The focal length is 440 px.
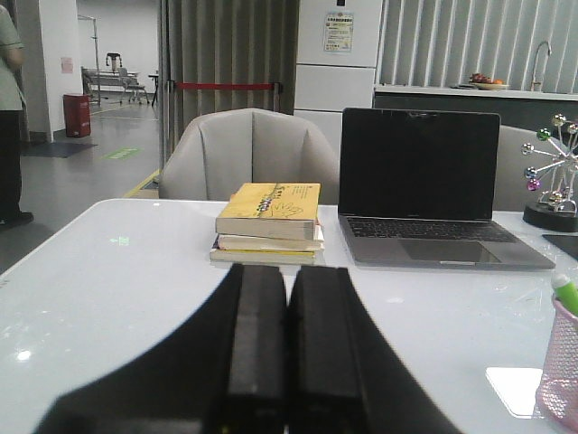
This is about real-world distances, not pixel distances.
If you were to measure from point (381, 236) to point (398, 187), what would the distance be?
0.141 m

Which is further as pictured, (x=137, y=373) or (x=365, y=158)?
(x=365, y=158)

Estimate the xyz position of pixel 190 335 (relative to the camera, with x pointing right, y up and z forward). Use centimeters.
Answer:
(-1.8, -2.6, 8.2)

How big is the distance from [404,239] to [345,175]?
0.565ft

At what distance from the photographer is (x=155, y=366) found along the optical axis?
2.79 inches

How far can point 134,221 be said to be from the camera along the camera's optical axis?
0.788 metres

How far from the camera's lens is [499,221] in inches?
34.95

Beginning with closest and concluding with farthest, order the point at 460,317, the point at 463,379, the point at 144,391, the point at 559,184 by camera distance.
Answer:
the point at 144,391, the point at 463,379, the point at 460,317, the point at 559,184

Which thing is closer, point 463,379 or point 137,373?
point 137,373

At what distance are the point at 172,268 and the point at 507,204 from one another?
84.0 centimetres

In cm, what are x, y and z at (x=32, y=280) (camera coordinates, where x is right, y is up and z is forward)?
(-32.7, -10.6, 56.8)

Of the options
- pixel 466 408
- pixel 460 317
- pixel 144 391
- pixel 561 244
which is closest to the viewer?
pixel 144 391

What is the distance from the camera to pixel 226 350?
7.9 cm

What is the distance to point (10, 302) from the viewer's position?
51.5 cm

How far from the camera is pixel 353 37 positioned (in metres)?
3.117

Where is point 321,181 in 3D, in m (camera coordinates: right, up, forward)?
(0.083, 0.040, 1.139)

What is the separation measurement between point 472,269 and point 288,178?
0.632 metres

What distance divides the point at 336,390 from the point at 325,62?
3.279 meters

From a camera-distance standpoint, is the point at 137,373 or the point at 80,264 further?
the point at 80,264

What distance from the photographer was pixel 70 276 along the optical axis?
0.586 meters

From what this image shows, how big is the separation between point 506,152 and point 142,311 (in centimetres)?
96.3

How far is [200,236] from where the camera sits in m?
0.738

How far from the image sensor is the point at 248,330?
0.087 metres
